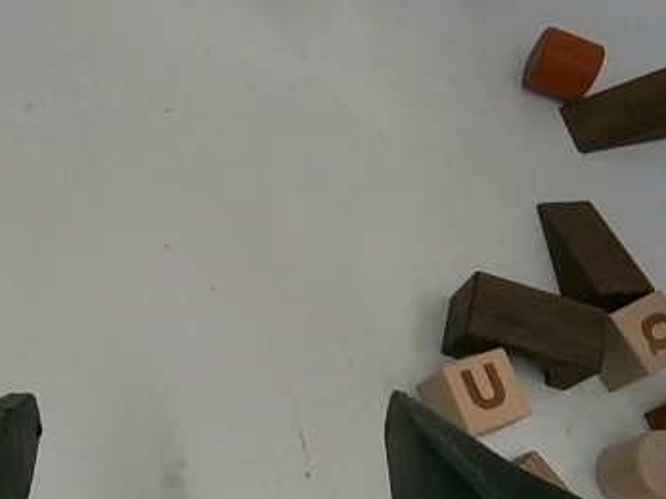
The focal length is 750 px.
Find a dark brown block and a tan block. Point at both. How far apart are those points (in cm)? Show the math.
Dark brown block: pixel (647, 109), depth: about 37.7 cm
Tan block: pixel (477, 392), depth: about 30.0 cm
Offset in the image plane: about 17.7 cm
Depth offset = 37.7 - 30.0 = 7.7 cm
Total distance = sqrt(offset in the image plane^2 + depth offset^2) = sqrt(17.7^2 + 7.7^2) = 19.3 cm
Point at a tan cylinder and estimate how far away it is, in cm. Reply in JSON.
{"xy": [647, 473], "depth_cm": 29.6}
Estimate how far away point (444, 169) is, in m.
0.37
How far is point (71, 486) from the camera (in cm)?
29.6
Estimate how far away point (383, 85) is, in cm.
38.3
